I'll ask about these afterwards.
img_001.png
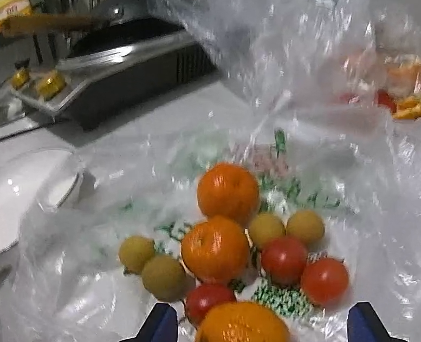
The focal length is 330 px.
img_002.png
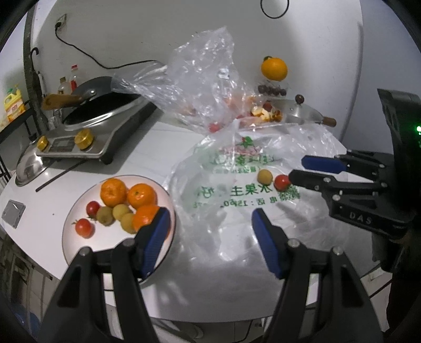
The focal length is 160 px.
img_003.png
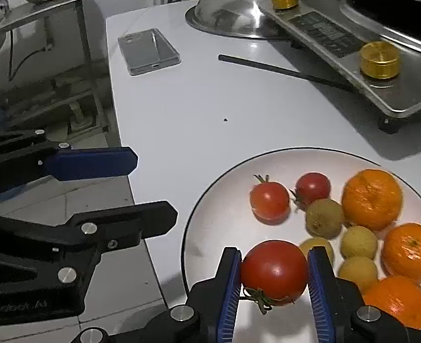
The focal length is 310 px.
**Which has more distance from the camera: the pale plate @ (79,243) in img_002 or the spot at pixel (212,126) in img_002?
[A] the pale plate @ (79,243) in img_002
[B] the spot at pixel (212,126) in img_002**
B

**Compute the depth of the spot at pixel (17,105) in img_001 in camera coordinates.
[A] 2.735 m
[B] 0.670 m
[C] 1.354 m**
B

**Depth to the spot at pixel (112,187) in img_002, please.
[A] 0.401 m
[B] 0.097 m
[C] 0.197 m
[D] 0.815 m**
C

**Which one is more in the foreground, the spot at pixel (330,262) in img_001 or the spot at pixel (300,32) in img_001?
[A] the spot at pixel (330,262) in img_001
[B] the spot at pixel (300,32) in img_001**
A

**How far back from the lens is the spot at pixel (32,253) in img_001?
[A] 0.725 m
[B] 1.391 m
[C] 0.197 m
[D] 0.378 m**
C

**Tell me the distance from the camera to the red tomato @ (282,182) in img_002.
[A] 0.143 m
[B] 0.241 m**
B

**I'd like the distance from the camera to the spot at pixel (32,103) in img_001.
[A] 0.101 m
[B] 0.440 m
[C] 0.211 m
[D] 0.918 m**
B

